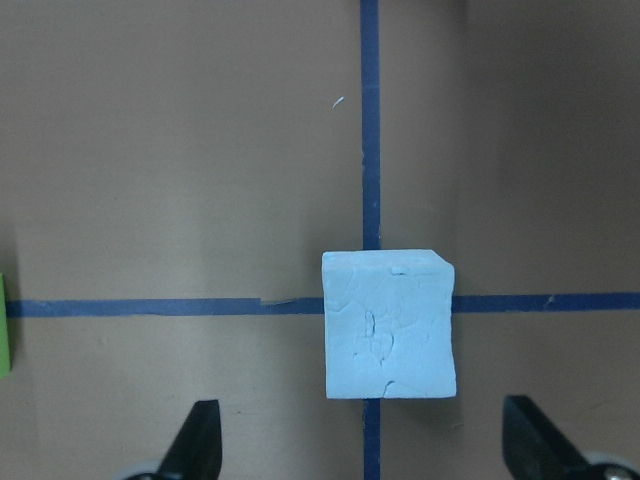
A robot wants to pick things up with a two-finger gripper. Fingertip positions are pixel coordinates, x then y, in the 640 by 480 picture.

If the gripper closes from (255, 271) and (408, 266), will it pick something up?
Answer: No

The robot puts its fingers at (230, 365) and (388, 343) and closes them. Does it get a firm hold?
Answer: No

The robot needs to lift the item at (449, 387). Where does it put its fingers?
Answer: [[305, 317], [459, 312]]

